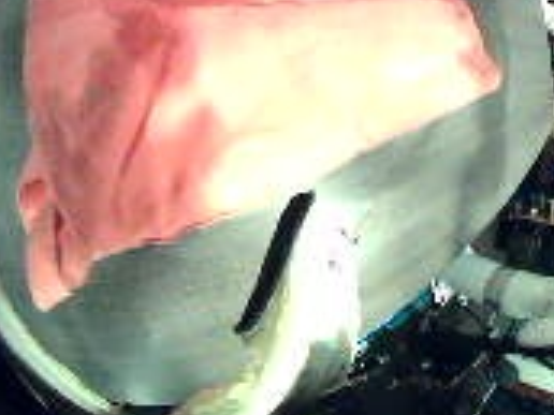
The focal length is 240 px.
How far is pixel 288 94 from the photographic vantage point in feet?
0.635

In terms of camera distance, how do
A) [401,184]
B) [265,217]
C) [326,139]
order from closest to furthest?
[326,139] < [265,217] < [401,184]

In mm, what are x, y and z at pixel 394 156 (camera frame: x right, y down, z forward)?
(136, -55, 262)

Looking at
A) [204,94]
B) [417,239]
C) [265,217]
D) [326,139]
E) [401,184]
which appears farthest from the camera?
[417,239]

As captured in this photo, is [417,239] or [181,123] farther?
[417,239]

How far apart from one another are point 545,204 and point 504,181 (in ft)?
7.972

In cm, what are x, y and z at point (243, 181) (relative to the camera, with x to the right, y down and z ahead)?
(-2.6, -1.9, 19.8)

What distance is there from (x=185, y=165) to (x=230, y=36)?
0.103 m

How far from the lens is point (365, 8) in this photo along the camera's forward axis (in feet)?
0.584

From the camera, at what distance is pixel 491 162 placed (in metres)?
0.326

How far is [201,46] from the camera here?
6.37 inches

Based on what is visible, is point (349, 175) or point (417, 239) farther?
point (417, 239)

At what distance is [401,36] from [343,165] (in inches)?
6.36

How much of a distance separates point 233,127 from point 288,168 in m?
0.055

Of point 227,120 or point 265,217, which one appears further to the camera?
point 265,217

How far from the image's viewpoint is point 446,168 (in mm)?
294

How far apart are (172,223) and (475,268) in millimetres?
528

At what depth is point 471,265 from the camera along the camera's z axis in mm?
421

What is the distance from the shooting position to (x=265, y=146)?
195mm

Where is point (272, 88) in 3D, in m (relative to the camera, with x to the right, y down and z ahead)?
(-0.008, -0.095, 0.189)

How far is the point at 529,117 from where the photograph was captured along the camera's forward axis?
1.117 feet

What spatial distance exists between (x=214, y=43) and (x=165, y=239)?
15.8cm

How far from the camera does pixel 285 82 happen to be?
190 millimetres
